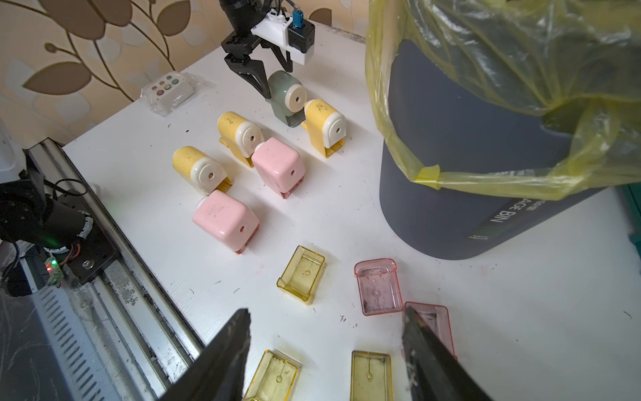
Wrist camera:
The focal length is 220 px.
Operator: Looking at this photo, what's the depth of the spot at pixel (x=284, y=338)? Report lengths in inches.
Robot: 11.5 inches
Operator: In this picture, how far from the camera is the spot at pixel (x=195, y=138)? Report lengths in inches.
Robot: 19.1 inches
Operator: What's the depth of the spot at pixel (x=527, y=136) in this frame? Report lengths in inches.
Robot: 4.8 inches
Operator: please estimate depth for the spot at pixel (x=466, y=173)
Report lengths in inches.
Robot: 6.2 inches
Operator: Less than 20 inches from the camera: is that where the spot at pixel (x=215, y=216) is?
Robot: yes
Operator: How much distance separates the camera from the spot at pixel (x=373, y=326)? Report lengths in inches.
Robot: 11.4 inches
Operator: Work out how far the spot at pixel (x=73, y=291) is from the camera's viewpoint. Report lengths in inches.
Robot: 13.3 inches
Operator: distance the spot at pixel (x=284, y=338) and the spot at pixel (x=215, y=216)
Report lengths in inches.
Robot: 6.9 inches
